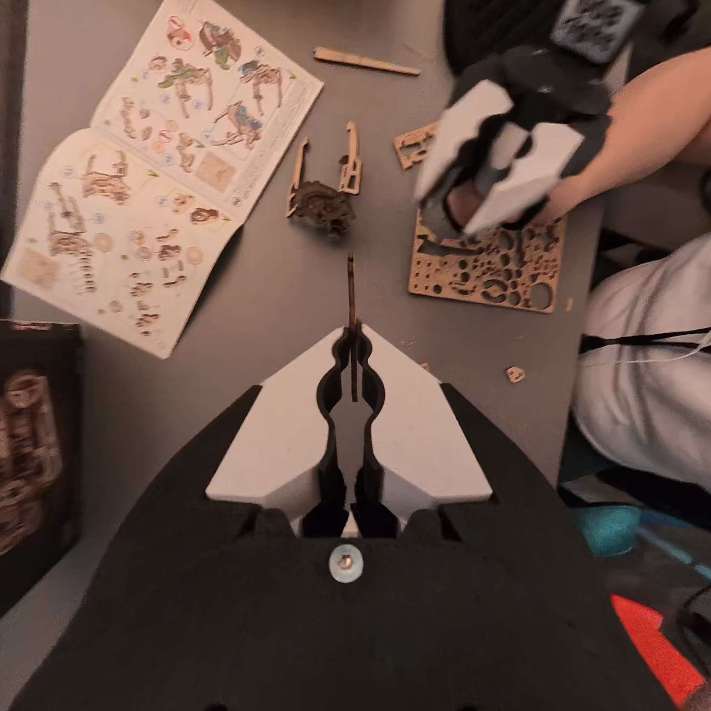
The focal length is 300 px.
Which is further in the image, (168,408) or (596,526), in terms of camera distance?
(596,526)

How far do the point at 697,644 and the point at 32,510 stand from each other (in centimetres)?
255.4

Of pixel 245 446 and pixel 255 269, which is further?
pixel 255 269

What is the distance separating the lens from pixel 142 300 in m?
0.267

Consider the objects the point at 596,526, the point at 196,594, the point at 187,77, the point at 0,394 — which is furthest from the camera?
the point at 596,526

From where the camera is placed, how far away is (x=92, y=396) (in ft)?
0.891

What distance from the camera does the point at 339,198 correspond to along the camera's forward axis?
25.1 centimetres

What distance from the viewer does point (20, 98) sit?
0.245 metres

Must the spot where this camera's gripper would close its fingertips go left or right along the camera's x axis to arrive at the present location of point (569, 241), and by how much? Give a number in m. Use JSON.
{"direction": "right", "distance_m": 0.253}

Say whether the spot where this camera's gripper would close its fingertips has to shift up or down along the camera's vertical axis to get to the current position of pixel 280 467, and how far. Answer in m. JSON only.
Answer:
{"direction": "down", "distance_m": 0.041}

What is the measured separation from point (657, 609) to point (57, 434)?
2306 mm

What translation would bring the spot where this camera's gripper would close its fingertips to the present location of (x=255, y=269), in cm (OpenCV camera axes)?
(-9.7, -6.9, 13.7)

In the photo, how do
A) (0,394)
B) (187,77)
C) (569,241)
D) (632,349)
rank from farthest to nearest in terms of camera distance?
1. (632,349)
2. (569,241)
3. (187,77)
4. (0,394)

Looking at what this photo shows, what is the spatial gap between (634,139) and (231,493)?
0.444 m

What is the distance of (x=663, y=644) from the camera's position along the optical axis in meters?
1.197

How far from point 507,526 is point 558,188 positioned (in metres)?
0.327

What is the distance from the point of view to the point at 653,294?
39.5cm

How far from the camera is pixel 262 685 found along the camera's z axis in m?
0.038

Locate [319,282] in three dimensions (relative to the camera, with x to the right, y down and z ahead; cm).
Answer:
(-3.6, -7.4, 30.2)

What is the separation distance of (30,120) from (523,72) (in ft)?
1.245

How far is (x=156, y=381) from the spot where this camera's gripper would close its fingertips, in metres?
0.230

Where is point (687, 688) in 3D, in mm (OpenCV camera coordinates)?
(1211, 1215, 1087)

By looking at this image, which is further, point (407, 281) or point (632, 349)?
point (632, 349)

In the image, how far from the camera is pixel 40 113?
0.815ft

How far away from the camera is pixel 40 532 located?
22.8 centimetres

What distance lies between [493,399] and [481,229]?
24.5 centimetres

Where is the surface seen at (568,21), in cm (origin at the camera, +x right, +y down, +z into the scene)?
(13.2, -20.7, 18.5)
